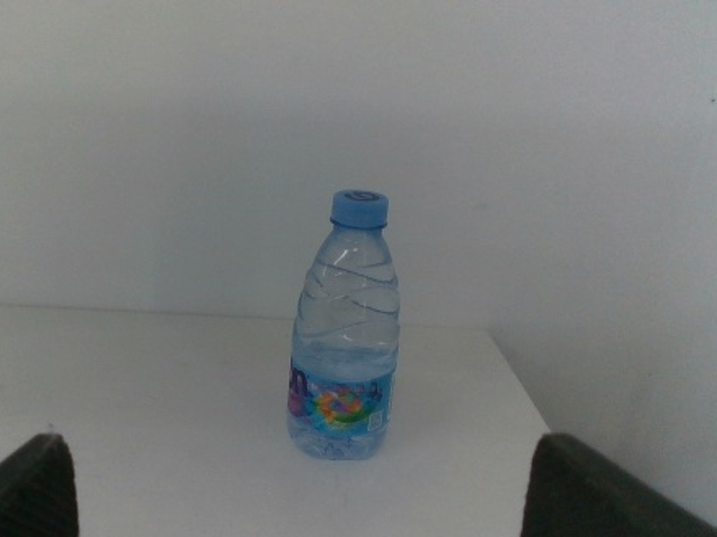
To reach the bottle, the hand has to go right.
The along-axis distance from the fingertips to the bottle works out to 11.9in.
